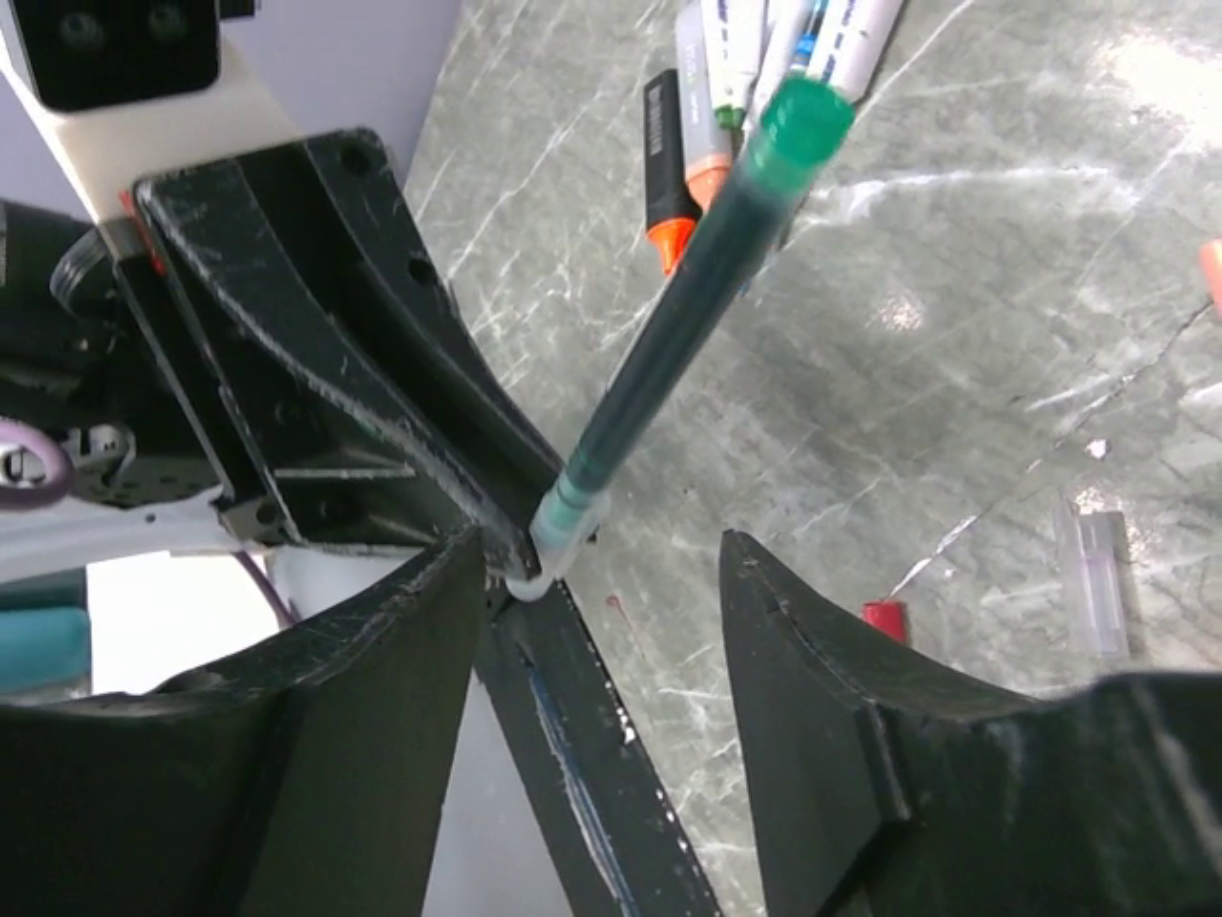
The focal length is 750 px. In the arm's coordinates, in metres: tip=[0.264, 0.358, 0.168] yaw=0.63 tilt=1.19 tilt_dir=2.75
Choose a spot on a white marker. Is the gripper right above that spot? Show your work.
White marker: at (854, 33)
Where the gripper would land: (987, 522)
Offset right in the image ~ -0.036 m
Offset up in the image ~ 0.173 m
Image right, in the arm's axes = (cos(yaw), sin(yaw)) = (cos(0.63), sin(0.63)) = (0.808, 0.589)
Image up, in the arm's axes = (-sin(yaw), cos(yaw)) = (-0.589, 0.808)
Move = offset right * image right + offset up * image up = -0.036 * (0.808, 0.589) + 0.173 * (-0.589, 0.808) = (-0.131, 0.119) m
New position = tip + move = (0.264, 0.358) + (-0.131, 0.119) = (0.133, 0.477) m
Length of the move = sqrt((-0.131)**2 + 0.119**2) = 0.177 m
Lined up (within 0.02 m)? 0.177 >= 0.02, so no
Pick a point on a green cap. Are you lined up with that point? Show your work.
Green cap: at (808, 115)
Where the gripper would land: (987, 522)
Offset right in the image ~ 0.073 m (measured parallel to the ground, though from here the point appears left of the landing spot)
Offset up in the image ~ 0.052 m
Image right, in the arm's axes = (cos(yaw), sin(yaw)) = (cos(0.63), sin(0.63)) = (0.808, 0.589)
Image up, in the arm's axes = (-sin(yaw), cos(yaw)) = (-0.589, 0.808)
Move = offset right * image right + offset up * image up = 0.073 * (0.808, 0.589) + 0.052 * (-0.589, 0.808) = (0.028, 0.085) m
New position = tip + move = (0.264, 0.358) + (0.028, 0.085) = (0.292, 0.443) m
Length of the move = sqrt(0.028**2 + 0.085**2) = 0.089 m
Lined up (within 0.02 m)? 0.089 >= 0.02, so no
